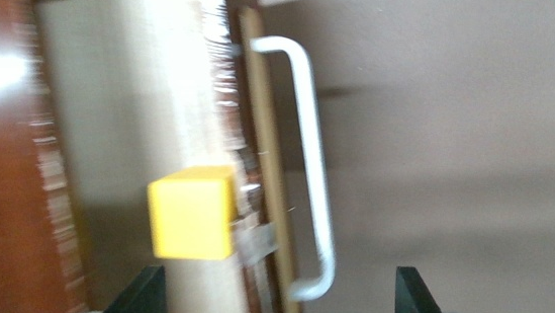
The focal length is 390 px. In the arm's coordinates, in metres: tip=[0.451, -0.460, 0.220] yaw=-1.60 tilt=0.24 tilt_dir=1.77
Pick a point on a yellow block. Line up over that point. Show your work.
Yellow block: at (193, 211)
Where the gripper would land: (349, 158)
Error right in the image ≈ -0.073 m
Error up in the image ≈ 0.002 m
Image right, in the arm's axes = (cos(yaw), sin(yaw)) = (cos(-1.60), sin(-1.60)) = (-0.029, -1.000)
Image up, in the arm's axes = (-sin(yaw), cos(yaw)) = (1.000, -0.029)
Move = error right × image right + error up × image up = -0.073 × (-0.029, -1.000) + 0.002 × (1.000, -0.029) = (0.004, 0.073) m
New position = tip + move = (0.451, -0.460) + (0.004, 0.073) = (0.455, -0.387) m
Length of the move = √(0.004² + 0.073²) = 0.073 m
Lined up before the move (within 0.02 m)? 0.073 ≥ 0.02, so no
